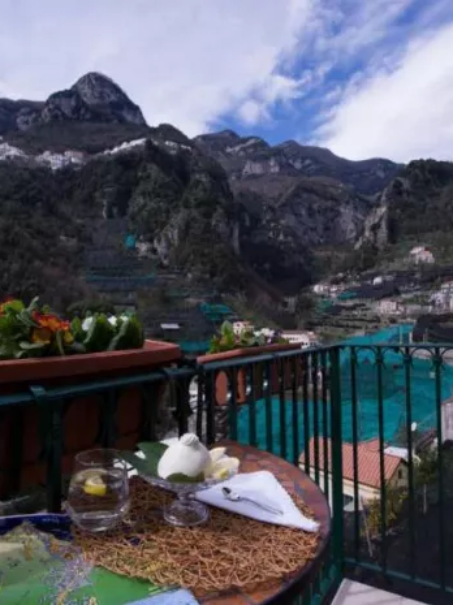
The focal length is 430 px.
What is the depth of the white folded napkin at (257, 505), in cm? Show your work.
Opposite edges: (196, 492), (317, 530)
True size ≈ 24.6 cm
Size in pixels = √((317 - 196)² + (530 - 492)²) = 127 px
Depth = focal length × true size / size in pixels = 430 × 24.6 / 127 = 83.3 cm
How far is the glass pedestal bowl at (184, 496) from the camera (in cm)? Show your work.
Opposite edges: (137, 475), (218, 483)
True size ≈ 15.0 cm
Size in pixels = √((218 - 137)² + (483 - 475)²) = 81 px
Depth = focal length × true size / size in pixels = 430 × 15.0 / 81 = 79.6 cm
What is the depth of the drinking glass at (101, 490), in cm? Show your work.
Opposite edges: (98, 448), (98, 532)
True size ≈ 14.6 cm
Size in pixels = 532 - 448 = 84 px
Depth = focal length × true size / size in pixels = 430 × 14.6 / 84 = 74.7 cm
